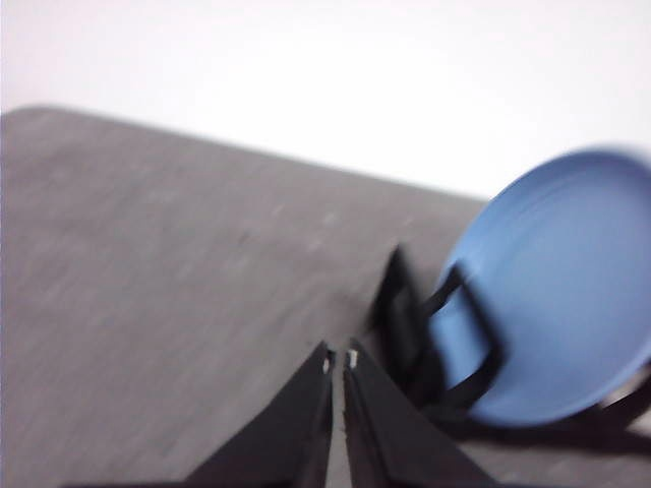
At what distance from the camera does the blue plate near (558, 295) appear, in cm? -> 33.6 cm.
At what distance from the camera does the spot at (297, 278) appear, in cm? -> 45.1 cm.
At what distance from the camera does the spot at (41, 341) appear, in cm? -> 31.2 cm.
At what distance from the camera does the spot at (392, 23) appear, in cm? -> 65.5 cm.
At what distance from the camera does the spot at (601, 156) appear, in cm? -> 32.8 cm.
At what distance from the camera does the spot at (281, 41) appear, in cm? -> 66.6 cm.
